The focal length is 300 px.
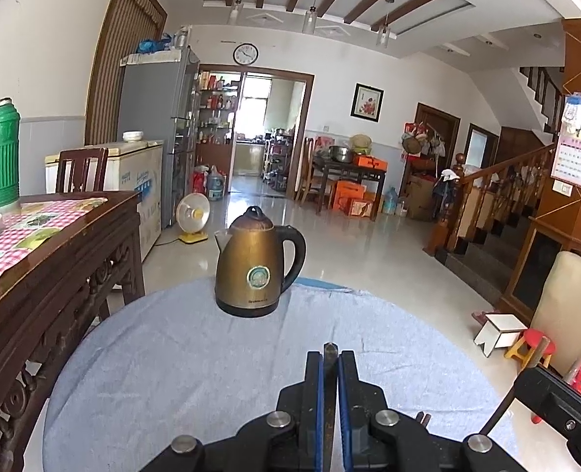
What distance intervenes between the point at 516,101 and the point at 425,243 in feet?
10.968

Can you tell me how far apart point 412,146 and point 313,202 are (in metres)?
1.991

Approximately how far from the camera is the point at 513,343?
1448 millimetres

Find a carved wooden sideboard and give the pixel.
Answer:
(31, 298)

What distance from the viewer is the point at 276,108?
15.012 ft

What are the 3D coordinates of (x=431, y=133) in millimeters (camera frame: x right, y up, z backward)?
(2410, 1904, -4712)

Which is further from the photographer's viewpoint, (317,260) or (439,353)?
(317,260)

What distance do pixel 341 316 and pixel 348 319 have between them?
2.0 centimetres

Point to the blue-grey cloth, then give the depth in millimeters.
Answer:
(169, 363), 488 millimeters

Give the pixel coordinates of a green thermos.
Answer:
(2, 156)

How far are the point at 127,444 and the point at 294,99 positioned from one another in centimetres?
489.2

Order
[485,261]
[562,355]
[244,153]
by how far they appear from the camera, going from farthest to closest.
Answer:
1. [244,153]
2. [485,261]
3. [562,355]

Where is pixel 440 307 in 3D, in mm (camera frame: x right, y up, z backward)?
(1123, -518, -2022)

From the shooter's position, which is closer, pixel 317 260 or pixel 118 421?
pixel 118 421

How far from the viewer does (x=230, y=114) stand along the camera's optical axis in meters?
4.339

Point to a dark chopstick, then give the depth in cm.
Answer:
[329, 352], 11.6 cm

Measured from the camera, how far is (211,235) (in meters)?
2.872

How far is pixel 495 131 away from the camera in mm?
4768

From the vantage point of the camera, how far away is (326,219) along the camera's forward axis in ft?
12.909

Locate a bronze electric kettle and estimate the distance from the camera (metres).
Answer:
(254, 269), 0.638 metres

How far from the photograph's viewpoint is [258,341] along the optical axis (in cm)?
58.3

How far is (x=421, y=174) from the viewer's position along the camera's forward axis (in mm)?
4847
